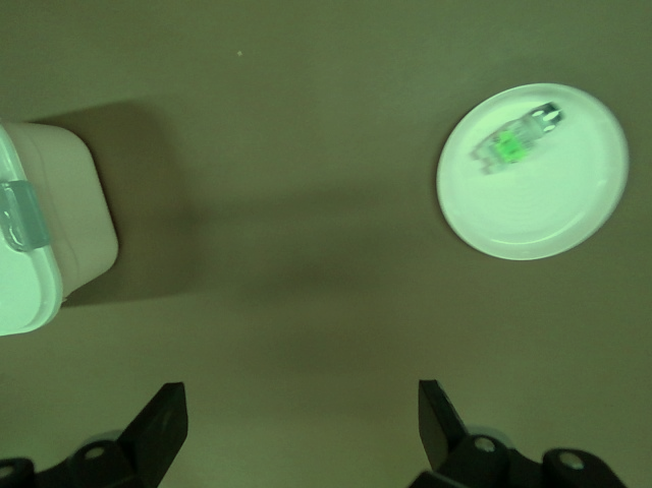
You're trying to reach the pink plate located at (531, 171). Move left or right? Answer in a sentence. Pretty sure it's right.
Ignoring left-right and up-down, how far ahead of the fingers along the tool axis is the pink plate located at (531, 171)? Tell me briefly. 27.4 centimetres along the approach axis.
